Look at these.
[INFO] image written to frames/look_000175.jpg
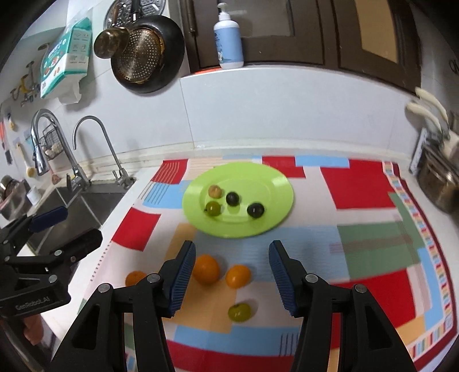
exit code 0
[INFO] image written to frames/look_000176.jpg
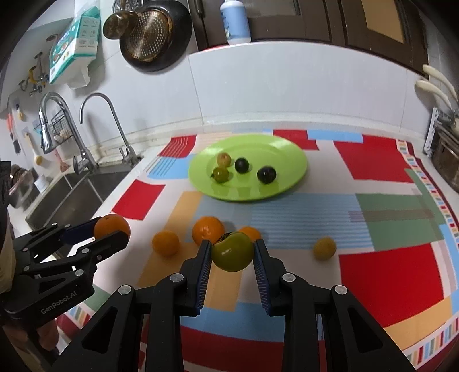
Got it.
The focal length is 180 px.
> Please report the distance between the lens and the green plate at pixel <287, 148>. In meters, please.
0.333 metres
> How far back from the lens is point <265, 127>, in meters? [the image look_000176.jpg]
0.413 metres
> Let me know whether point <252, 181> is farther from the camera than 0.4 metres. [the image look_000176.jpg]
no
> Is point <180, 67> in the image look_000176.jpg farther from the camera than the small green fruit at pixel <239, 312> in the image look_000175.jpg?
yes
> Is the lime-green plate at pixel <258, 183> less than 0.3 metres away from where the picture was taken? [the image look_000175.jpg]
no
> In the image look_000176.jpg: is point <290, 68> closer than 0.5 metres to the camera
yes
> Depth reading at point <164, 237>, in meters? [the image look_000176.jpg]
0.199 metres
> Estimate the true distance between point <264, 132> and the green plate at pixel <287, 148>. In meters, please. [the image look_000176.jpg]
0.101 metres
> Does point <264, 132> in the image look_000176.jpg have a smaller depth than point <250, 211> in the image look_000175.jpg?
no
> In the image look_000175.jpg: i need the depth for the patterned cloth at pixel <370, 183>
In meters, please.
0.342 metres
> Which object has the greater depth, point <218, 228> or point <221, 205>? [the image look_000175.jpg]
point <221, 205>
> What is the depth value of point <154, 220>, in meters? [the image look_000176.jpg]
0.262 metres
